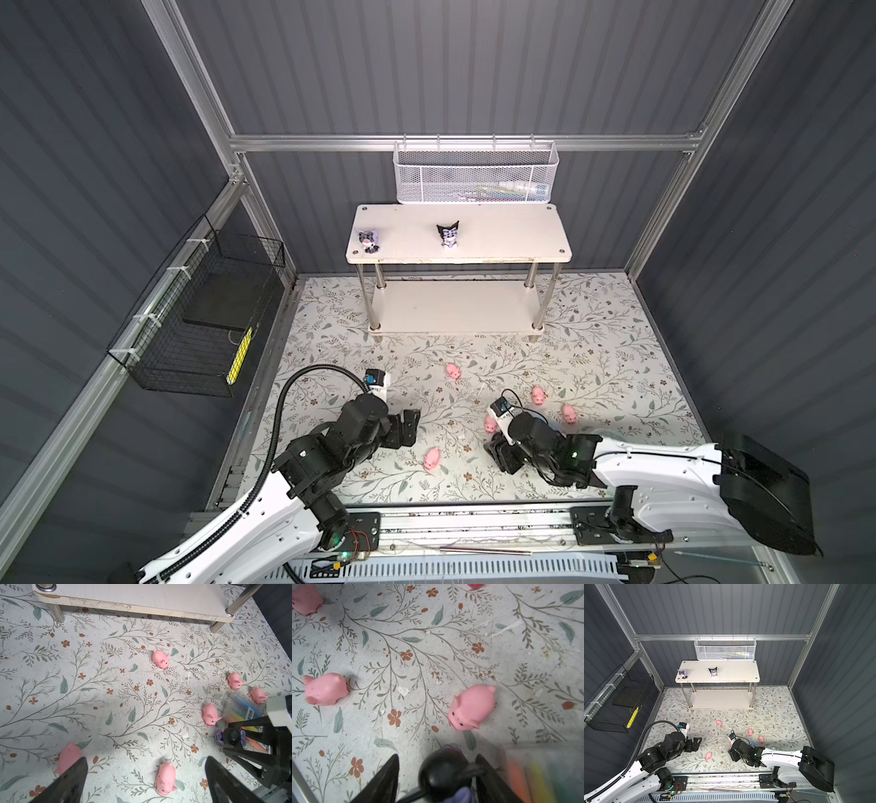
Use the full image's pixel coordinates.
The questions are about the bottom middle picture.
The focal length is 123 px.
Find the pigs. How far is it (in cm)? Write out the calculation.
Position in the image: (472, 707)
Endpoints: (450, 707), (494, 708)
Span in the image = sqrt((494 - 450)**2 + (708 - 707)**2) = 44 px
Actual span ~ 3.9 cm
Depth = focal length * actual span / span in the image = 123 * 3.9 / 44 = 10.9 cm
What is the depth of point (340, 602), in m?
0.201
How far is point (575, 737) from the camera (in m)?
0.110
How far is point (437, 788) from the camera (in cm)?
7.3
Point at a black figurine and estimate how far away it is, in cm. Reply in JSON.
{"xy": [444, 773], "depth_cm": 7.5}
